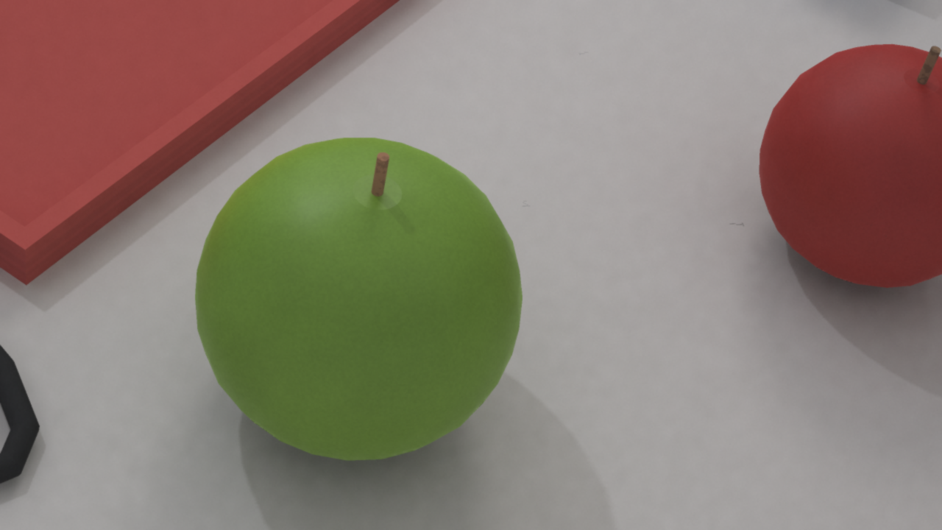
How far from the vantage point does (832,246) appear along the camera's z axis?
0.440m

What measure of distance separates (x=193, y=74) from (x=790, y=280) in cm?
16.6

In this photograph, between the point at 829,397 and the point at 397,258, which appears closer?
the point at 397,258

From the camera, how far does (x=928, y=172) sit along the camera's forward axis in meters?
0.426

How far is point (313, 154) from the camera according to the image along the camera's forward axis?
380 mm

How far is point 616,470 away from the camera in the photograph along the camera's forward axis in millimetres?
413

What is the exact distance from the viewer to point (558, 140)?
487 millimetres

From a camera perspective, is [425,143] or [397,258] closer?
[397,258]

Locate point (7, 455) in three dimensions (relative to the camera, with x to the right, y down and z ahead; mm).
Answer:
(-99, 41, 382)

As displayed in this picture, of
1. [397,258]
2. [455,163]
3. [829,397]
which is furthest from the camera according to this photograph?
[455,163]

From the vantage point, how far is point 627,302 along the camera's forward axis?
1.476 feet

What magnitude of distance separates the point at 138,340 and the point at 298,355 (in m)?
0.071

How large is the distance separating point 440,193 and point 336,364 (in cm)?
4.3

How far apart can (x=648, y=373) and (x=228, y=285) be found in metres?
0.116

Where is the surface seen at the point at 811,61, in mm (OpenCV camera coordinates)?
(100, -60, 528)

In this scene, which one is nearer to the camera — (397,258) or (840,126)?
(397,258)

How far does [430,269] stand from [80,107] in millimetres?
141

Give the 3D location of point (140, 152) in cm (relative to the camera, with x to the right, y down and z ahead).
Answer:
(-8.1, -2.8, 44.1)

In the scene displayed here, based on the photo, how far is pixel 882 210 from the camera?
42.9cm

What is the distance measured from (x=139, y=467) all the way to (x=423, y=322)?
0.078 meters

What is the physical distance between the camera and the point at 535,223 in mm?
464

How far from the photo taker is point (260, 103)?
0.476 meters

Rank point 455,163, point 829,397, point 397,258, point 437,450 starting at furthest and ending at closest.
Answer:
point 455,163 > point 829,397 > point 437,450 > point 397,258
